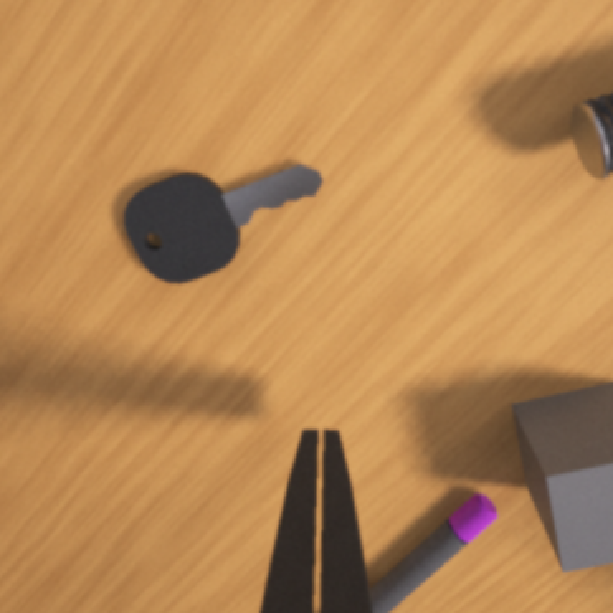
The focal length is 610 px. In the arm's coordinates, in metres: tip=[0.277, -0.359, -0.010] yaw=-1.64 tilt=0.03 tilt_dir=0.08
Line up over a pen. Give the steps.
Pen: pixel (432, 554)
Where the gripper would land: (321, 406)
Gap right in the picture ≈ 0.029 m
Gap up in the picture ≈ -0.040 m
Picture right, in the arm's axes = (cos(yaw), sin(yaw)) = (cos(-1.64), sin(-1.64)) = (-0.069, -0.998)
Picture up, in the arm's axes = (-sin(yaw), cos(yaw)) = (0.998, -0.069)
Move = gap right * picture right + gap up * picture up = 0.029 * (-0.069, -0.998) + (-0.040) * (0.998, -0.069) = (-0.042, -0.026) m
Target = tip + move = (0.277, -0.359) + (-0.042, -0.026) = (0.235, -0.385) m
Length of the move = sqrt((-0.042)^2 + (-0.026)^2) = 0.049 m
Lined up before the move (within 0.02 m)? 0.049 >= 0.02, so no
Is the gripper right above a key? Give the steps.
Key: pixel (205, 218)
Where the gripper would land: (321, 406)
Gap right in the picture ≈ -0.026 m
Gap up in the picture ≈ 0.048 m
Picture right, in the arm's axes = (cos(yaw), sin(yaw)) = (cos(-1.64), sin(-1.64)) = (-0.069, -0.998)
Picture up, in the arm's axes = (-sin(yaw), cos(yaw)) = (0.998, -0.069)
Move = gap right * picture right + gap up * picture up = -0.026 * (-0.069, -0.998) + 0.048 * (0.998, -0.069) = (0.050, 0.023) m
Target = tip + move = (0.277, -0.359) + (0.050, 0.023) = (0.327, -0.336) m
Length of the move = sqrt(0.050^2 + 0.023^2) = 0.055 m
Lined up (within 0.02 m)? 0.055 >= 0.02, so no
